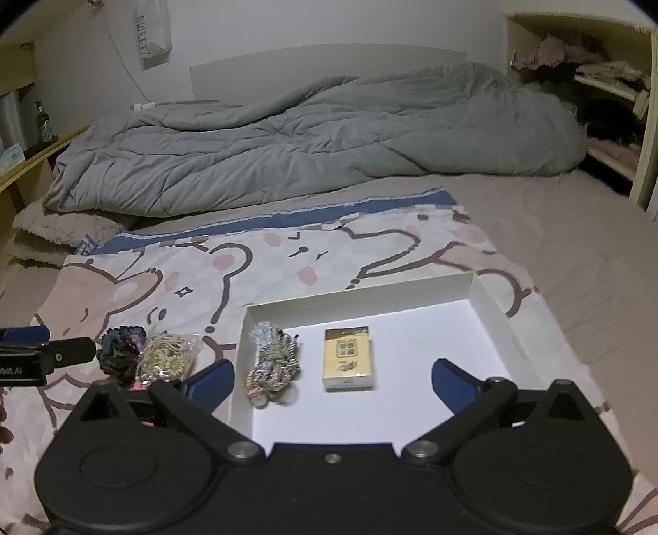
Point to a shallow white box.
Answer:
(358, 297)

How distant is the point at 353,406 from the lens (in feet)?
1.048

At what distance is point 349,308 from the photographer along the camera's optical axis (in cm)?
40.6

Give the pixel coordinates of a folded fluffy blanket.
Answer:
[58, 231]

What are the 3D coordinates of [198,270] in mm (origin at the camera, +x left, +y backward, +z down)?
(255, -526, -28)

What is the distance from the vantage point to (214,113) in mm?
906

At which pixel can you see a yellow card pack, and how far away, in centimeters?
(350, 358), 33.5 centimeters

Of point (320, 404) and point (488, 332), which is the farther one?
point (488, 332)

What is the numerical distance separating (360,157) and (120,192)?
2.128ft

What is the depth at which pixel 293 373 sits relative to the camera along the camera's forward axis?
0.344 metres

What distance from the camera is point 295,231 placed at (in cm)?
59.1

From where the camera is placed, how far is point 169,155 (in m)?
0.748

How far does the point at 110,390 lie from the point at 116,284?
1.979 ft

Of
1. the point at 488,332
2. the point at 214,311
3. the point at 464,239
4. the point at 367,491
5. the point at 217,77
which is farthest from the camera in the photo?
the point at 217,77

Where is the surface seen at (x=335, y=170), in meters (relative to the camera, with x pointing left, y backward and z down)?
(0.003, -0.751, -0.296)

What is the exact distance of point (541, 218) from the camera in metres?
0.592

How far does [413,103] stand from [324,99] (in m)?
0.304

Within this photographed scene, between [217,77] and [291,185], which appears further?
[217,77]

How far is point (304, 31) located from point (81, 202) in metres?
0.996

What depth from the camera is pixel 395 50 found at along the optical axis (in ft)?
3.139
